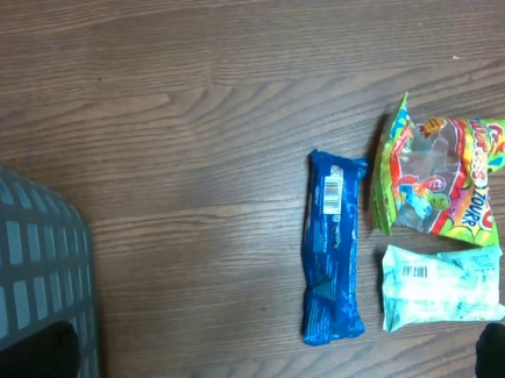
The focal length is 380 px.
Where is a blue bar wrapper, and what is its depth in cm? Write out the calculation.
Position in the image: (334, 323)
Edges: (332, 340), (336, 156)
Apparent size = √((336 − 332)² + (340 − 156)²) = 184 px
True size ≈ 17.8 cm
Depth = focal length × true size ÷ apparent size = 380 × 17.8 ÷ 184 = 36.8 cm
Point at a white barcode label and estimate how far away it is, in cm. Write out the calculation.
Position in the image: (332, 182)
Edges: (330, 215), (333, 176)
Apparent size = √((333 − 330)² + (215 − 176)²) = 39 px
True size ≈ 3.7 cm
Depth = focal length × true size ÷ apparent size = 380 × 3.7 ÷ 39 = 36.1 cm
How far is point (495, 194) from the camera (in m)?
0.402
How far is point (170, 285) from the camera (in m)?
0.377
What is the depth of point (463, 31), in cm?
41.1
